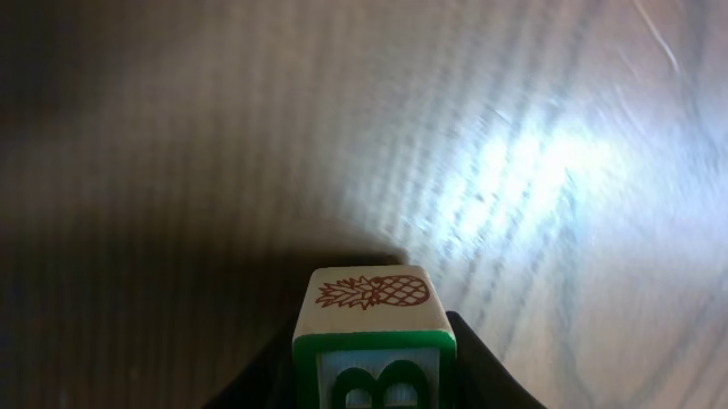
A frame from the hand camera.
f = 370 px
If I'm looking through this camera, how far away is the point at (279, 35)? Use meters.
Around 0.082 meters

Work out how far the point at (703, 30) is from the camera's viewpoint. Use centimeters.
Around 10.1 centimeters

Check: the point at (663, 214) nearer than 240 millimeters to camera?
Yes

